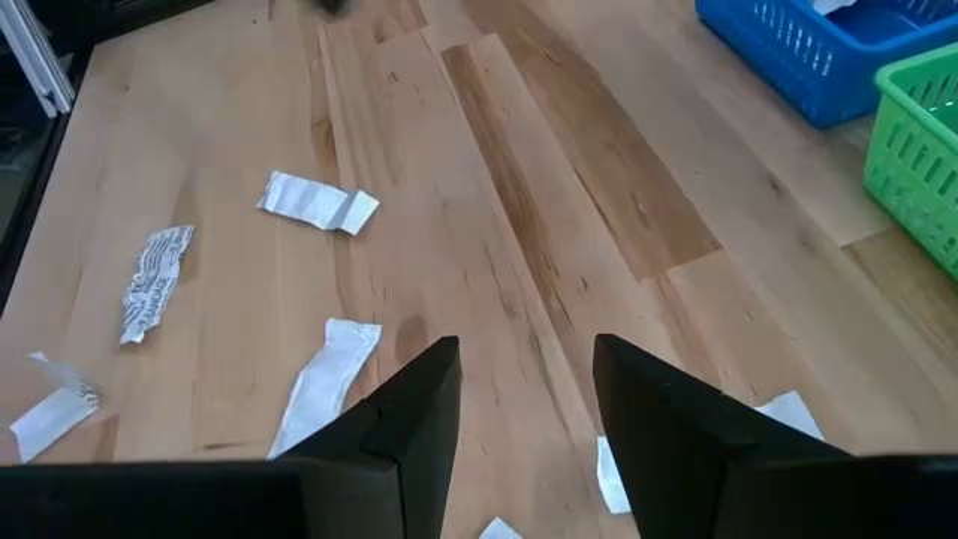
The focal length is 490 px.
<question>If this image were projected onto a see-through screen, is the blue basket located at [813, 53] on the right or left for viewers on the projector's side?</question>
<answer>Right</answer>
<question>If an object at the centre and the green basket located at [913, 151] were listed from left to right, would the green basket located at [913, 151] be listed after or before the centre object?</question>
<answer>After</answer>
